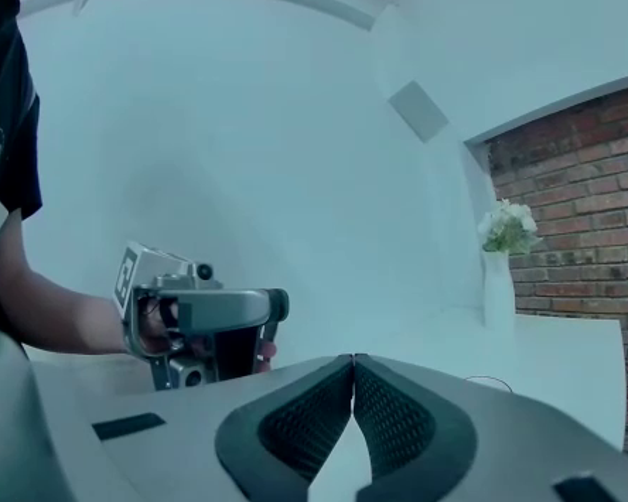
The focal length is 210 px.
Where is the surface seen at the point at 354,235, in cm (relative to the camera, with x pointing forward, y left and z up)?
(60.9, -11.6, 4.5)

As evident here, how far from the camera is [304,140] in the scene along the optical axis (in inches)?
22.43

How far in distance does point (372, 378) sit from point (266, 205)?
1.632 ft

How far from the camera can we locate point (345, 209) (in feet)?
1.981

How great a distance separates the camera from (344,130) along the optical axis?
2.008ft

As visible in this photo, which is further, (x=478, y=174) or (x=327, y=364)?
(x=478, y=174)

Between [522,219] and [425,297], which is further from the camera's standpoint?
[425,297]

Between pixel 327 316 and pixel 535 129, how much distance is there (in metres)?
0.941

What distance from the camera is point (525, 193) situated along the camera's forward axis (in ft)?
1.705

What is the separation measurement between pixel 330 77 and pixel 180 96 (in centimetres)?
47.1

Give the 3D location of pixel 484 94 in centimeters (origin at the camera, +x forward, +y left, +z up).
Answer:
(48.0, -56.2, 55.0)

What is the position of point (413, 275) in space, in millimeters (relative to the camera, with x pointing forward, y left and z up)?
(679, -340, -86)

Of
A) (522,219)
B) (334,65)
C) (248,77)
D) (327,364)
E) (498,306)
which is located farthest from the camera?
(334,65)

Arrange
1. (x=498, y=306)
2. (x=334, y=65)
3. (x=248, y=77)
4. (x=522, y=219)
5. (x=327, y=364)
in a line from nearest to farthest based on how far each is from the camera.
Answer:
(x=327, y=364), (x=522, y=219), (x=498, y=306), (x=248, y=77), (x=334, y=65)

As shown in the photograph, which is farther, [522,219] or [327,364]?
[522,219]

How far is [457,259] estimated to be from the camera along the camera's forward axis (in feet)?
2.193

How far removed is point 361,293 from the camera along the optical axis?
1.998ft

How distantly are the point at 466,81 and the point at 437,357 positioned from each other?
3.082 feet

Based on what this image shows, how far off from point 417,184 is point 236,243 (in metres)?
0.640

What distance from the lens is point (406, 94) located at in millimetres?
601

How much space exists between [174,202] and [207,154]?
0.455 feet

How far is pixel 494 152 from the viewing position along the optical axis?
59.7 cm

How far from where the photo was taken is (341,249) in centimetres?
59.4
